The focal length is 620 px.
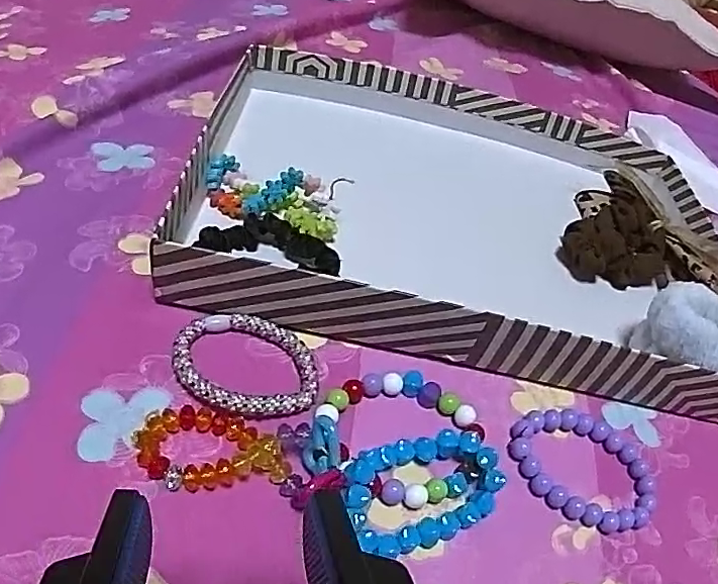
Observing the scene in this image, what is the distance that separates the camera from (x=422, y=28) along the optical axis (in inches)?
24.06

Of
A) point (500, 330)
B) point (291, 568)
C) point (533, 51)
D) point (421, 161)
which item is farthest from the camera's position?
point (533, 51)

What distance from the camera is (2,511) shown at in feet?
0.620

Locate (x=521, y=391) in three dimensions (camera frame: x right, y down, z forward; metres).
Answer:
(0.079, 0.046, 0.288)

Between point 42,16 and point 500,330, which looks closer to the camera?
point 500,330

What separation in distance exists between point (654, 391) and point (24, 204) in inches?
13.77

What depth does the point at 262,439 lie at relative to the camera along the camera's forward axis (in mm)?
237

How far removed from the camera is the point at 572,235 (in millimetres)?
364

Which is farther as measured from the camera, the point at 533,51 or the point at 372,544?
the point at 533,51

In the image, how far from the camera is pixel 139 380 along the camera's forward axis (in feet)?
0.805

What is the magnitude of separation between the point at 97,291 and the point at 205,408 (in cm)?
8.7

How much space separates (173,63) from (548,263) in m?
0.288

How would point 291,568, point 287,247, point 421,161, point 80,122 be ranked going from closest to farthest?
1. point 291,568
2. point 287,247
3. point 80,122
4. point 421,161

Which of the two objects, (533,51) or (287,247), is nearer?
(287,247)

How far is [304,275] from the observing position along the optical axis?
256 mm

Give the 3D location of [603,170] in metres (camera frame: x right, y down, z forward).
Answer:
(0.195, -0.096, 0.457)

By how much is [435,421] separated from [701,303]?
0.162 meters

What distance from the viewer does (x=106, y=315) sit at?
266 mm

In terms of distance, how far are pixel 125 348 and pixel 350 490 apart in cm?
11.6

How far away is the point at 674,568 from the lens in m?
0.237

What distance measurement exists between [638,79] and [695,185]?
259 millimetres

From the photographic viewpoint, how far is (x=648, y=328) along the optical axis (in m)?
0.299

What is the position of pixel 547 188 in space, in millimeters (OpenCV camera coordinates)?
(135, -73, 423)
